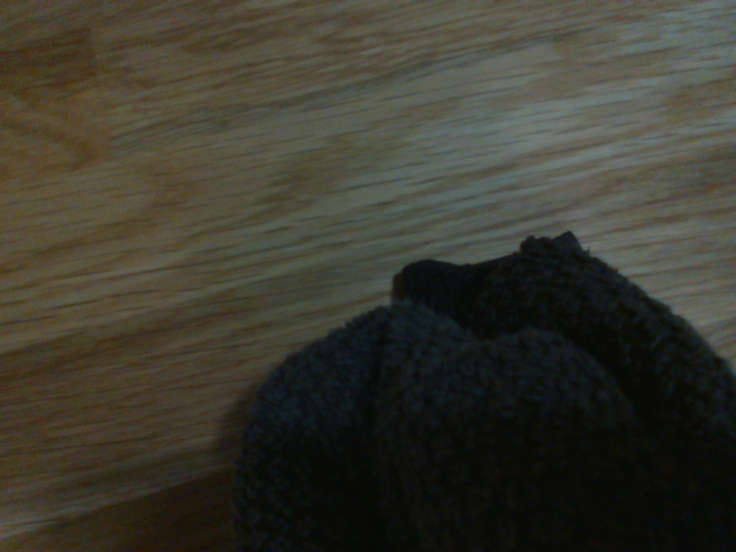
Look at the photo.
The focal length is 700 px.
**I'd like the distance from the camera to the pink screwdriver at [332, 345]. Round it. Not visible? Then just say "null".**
null

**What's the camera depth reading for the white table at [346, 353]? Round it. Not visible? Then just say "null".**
null

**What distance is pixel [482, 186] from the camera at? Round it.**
0.22m or so.

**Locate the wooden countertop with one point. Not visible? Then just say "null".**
[288, 171]

